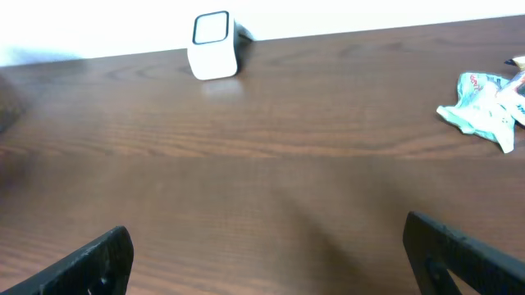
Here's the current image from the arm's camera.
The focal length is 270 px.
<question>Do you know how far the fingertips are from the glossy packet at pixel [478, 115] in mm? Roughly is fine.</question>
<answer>approx. 338 mm</answer>
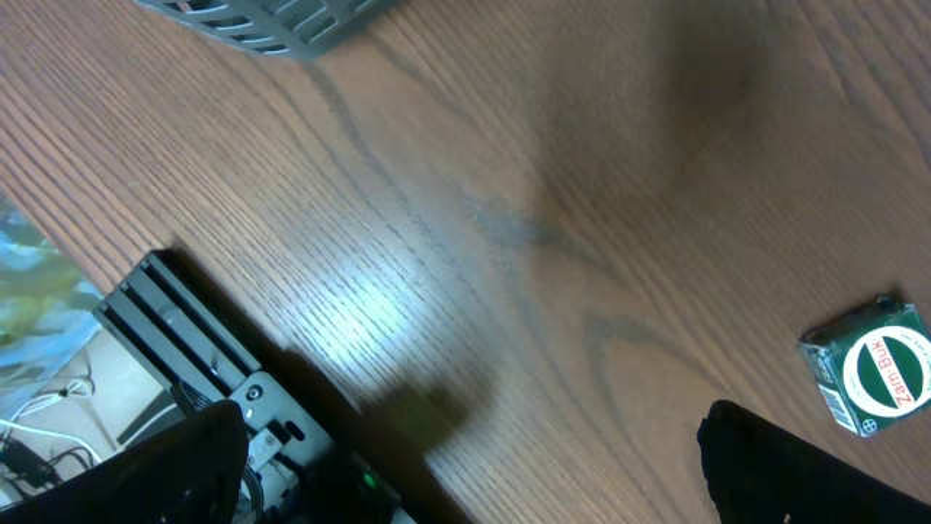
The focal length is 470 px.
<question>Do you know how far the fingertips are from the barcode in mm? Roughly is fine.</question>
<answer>approx. 313 mm</answer>
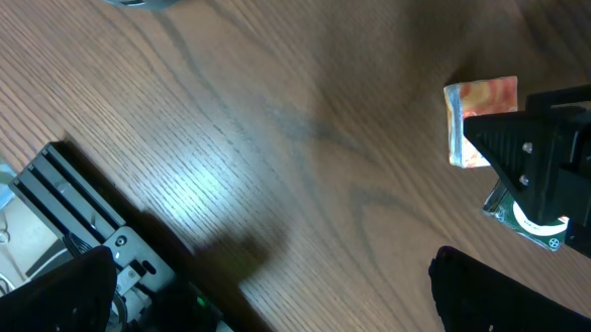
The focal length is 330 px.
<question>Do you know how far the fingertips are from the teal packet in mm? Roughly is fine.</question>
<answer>approx. 291 mm</answer>
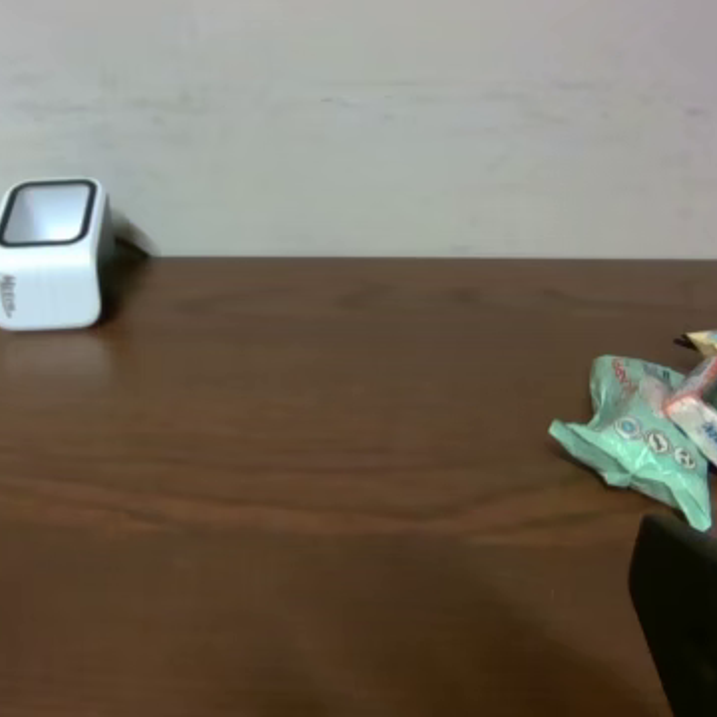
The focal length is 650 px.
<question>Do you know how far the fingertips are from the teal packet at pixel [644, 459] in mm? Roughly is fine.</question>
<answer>approx. 296 mm</answer>
